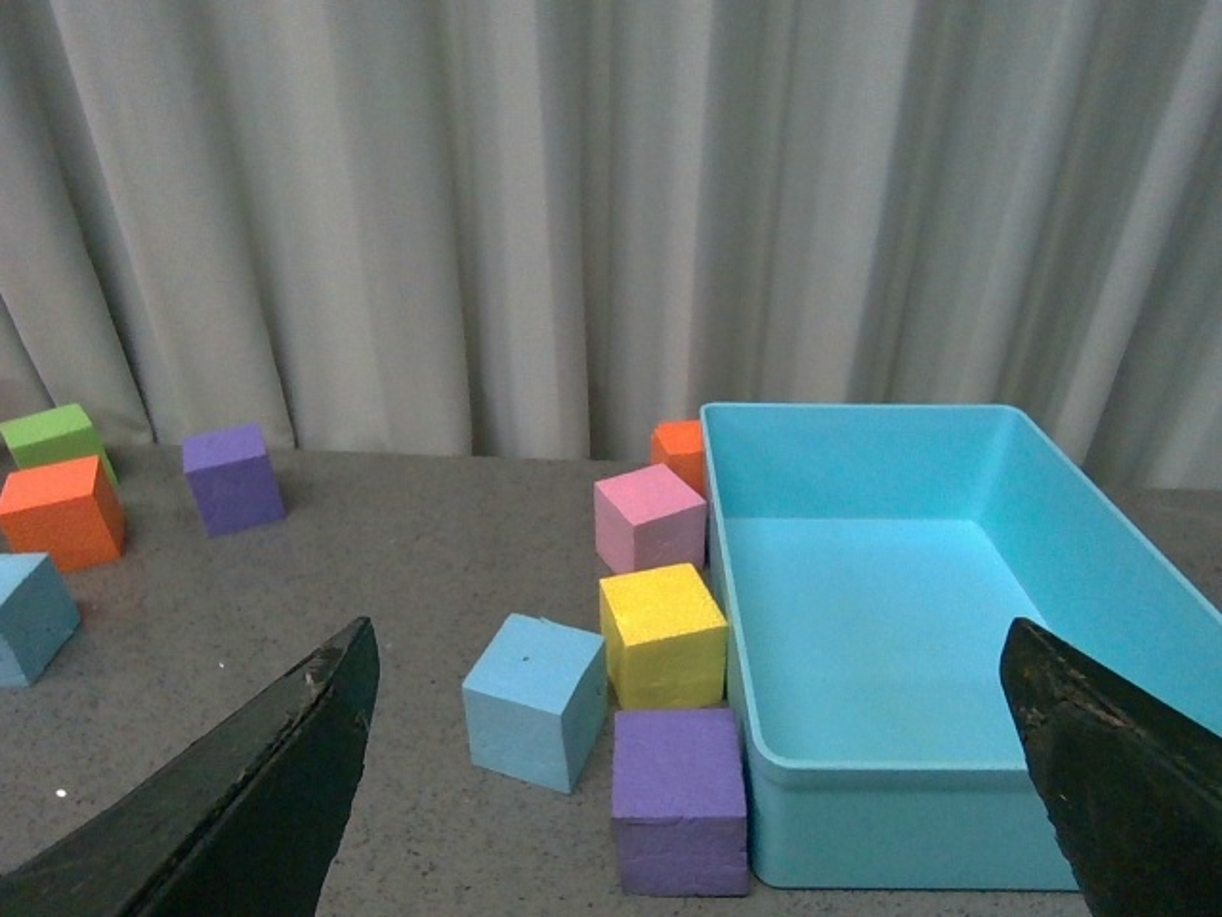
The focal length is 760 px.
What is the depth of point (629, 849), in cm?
33.2
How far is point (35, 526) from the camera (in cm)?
53.1
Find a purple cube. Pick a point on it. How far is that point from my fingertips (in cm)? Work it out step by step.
Where the fingertips would meet: at (671, 638), depth: about 10.0 cm
Purple cube: at (676, 763), depth: about 34.2 cm
Forward = object depth - fingertip depth = 34.2 - 10.0 = 24.2 cm
Right of the fingertips: about 2.1 cm
Down from the fingertips: about 11.1 cm
Distance = sqrt(forward^2 + right^2 + down^2) = sqrt(24.2^2 + 2.1^2 + 11.1^2) = 26.7 cm
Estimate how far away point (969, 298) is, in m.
0.632
